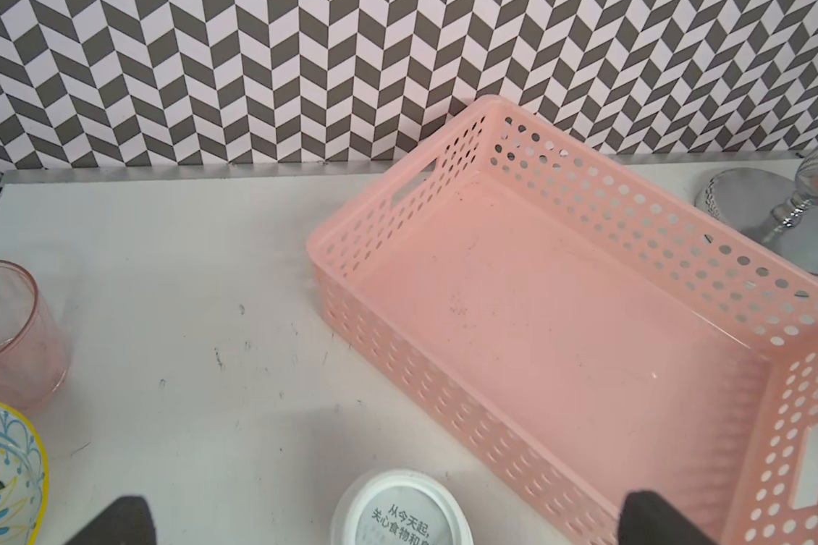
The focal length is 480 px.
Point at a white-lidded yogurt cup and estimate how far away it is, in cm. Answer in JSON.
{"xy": [399, 529], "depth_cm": 24.6}
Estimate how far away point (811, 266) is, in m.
0.469
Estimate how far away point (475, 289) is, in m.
0.430
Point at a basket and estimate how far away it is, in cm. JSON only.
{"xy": [617, 348], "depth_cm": 40.8}
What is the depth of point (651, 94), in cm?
52.1
